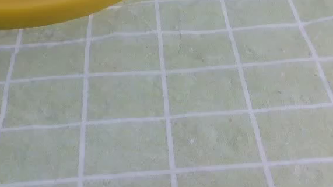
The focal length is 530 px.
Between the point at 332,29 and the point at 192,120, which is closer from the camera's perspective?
the point at 192,120

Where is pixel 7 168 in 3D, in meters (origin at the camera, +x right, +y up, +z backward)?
(-0.080, -0.037, -0.261)

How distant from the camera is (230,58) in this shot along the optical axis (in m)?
0.317

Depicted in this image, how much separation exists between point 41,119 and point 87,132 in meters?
0.029

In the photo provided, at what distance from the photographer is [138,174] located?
0.256 meters

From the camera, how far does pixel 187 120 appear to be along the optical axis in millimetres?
281

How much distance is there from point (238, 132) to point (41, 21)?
0.152m

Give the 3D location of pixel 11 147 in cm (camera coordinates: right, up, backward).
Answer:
(-8.0, -2.8, -27.1)

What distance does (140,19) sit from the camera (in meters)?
0.348

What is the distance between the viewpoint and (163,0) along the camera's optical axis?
364mm

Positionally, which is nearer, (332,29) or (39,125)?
(39,125)

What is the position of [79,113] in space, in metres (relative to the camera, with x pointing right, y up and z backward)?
(-0.048, -0.011, -0.287)

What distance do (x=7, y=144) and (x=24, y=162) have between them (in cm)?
1.6

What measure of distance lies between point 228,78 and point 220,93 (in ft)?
0.043

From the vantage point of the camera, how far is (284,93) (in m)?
0.294

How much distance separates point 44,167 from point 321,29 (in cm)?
19.0

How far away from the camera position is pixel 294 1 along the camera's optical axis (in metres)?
0.358

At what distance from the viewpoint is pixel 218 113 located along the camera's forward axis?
0.284 m

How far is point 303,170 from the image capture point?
255 millimetres

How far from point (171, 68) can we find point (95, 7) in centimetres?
7.6

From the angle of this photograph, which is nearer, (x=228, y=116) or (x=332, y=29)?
(x=228, y=116)
